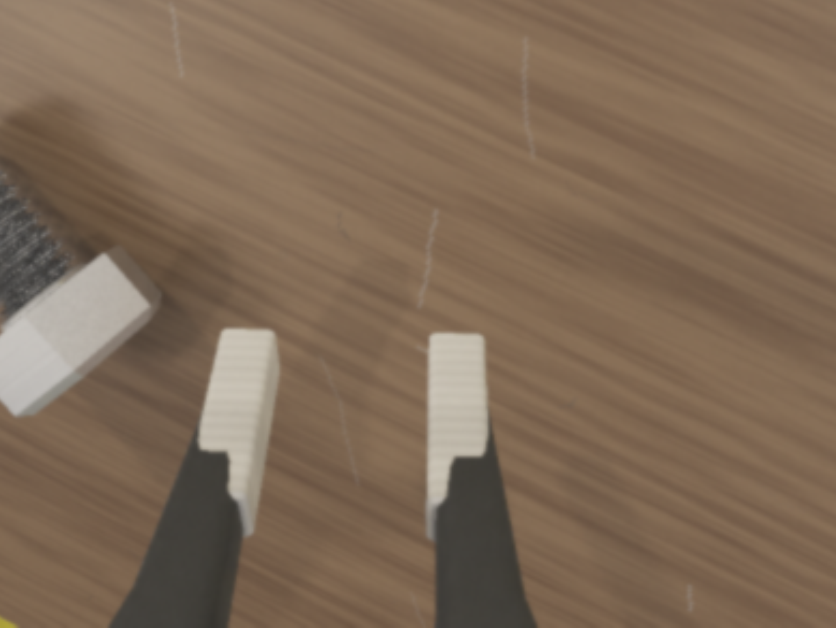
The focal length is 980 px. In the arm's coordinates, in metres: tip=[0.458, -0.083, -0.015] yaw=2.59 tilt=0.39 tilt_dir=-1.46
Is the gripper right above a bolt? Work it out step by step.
Bolt: at (16, 269)
Where the gripper would land: (423, 244)
Error right in the picture ≈ -0.071 m
Error up in the picture ≈ -0.005 m
Picture right, in the arm's axes = (cos(yaw), sin(yaw)) = (cos(2.59), sin(2.59)) = (-0.852, 0.524)
Picture up, in the arm's axes = (-sin(yaw), cos(yaw)) = (-0.524, -0.852)
Move = error right × picture right + error up × picture up = -0.071 × (-0.852, 0.524) + (-0.005) × (-0.524, -0.852) = (0.063, -0.033) m
New position = tip + move = (0.458, -0.083) + (0.063, -0.033) = (0.521, -0.116) m
Distance to move = √(0.063² + (-0.033)²) = 0.071 m
Lined up (within 0.02 m)? 0.071 ≥ 0.02, so no
